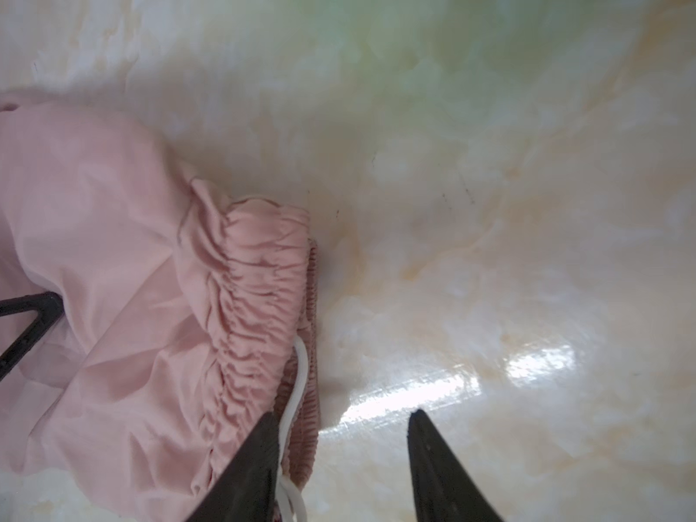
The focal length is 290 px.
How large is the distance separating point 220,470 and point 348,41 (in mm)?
195

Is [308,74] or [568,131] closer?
[568,131]

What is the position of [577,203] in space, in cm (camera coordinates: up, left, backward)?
(2.3, -9.7, -12.6)

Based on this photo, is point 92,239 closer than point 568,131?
No

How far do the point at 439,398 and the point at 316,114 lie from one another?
6.10 inches

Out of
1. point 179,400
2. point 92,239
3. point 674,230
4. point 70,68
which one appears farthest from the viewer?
point 70,68

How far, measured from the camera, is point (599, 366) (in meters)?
0.131

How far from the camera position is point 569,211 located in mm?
127

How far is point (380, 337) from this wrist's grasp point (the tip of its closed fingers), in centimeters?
7.1

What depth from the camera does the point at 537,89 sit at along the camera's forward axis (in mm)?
125

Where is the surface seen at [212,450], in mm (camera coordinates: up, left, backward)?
(-80, 61, -131)

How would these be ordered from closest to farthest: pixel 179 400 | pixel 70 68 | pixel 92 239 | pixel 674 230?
1. pixel 674 230
2. pixel 179 400
3. pixel 92 239
4. pixel 70 68

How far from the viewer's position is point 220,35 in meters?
0.168

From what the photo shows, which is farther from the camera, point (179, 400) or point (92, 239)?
point (92, 239)

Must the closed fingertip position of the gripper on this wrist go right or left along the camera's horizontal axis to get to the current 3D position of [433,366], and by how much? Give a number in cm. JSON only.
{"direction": "right", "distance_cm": 4.8}

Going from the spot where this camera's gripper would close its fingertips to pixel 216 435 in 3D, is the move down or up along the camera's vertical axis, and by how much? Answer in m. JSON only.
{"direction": "down", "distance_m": 0.021}

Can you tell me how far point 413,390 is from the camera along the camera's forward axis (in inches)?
6.27

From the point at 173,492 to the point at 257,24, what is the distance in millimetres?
241

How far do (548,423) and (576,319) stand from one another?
0.049 m

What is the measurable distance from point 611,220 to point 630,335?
46 millimetres

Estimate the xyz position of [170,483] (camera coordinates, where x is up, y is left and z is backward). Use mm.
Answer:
(-111, 94, -153)

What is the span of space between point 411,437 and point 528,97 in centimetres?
13.4

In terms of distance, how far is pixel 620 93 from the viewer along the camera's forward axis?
0.117m

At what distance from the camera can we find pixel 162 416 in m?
0.156

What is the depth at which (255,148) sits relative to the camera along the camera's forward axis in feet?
0.560

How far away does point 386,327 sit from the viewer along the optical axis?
159mm

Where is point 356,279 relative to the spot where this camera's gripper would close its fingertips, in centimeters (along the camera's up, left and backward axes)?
(4.1, -0.8, -6.7)
